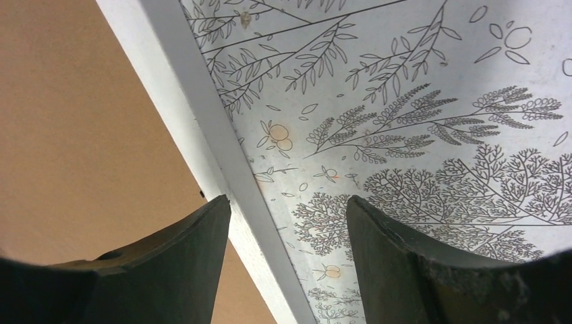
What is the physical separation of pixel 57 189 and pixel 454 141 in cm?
24.1

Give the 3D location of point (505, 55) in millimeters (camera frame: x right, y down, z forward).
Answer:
(83, -42, 111)

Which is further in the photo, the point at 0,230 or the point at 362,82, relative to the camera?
the point at 0,230

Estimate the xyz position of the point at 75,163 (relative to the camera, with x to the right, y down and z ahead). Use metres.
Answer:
(-0.131, -0.001, 0.177)

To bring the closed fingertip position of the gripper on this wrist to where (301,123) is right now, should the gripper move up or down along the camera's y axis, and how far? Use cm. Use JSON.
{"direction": "up", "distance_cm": 3.9}

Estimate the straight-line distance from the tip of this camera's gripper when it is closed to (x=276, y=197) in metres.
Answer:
0.03

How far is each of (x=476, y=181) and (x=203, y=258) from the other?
134 mm

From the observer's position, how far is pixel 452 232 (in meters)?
0.17

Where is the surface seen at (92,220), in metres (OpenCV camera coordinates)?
(-0.138, 0.039, 0.203)

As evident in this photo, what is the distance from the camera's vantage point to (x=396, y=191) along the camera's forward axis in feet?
0.52

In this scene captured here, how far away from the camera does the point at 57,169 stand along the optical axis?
0.18m

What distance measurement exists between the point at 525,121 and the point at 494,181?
3.4 centimetres

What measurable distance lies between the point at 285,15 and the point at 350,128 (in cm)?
5.9

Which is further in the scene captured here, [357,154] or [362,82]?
[357,154]

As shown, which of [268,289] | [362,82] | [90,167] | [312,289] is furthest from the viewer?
[312,289]

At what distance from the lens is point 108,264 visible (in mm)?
64

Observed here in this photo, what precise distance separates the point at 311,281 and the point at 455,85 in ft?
0.56

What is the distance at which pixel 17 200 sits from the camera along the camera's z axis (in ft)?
0.69

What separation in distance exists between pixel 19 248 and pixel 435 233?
1.093ft

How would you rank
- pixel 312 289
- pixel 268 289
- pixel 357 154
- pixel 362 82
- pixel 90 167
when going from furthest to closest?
1. pixel 312 289
2. pixel 268 289
3. pixel 90 167
4. pixel 357 154
5. pixel 362 82

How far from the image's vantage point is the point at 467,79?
0.390 ft

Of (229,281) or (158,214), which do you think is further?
(229,281)

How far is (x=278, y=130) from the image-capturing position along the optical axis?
15.3cm

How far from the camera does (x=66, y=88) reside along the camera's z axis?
14.9 cm

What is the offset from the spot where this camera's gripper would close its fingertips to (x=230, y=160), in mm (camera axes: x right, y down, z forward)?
(-30, -21, 6)

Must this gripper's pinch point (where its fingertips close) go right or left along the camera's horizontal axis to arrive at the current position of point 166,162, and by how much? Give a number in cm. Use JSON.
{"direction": "left", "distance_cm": 6.7}

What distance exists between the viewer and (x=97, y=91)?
0.15 metres
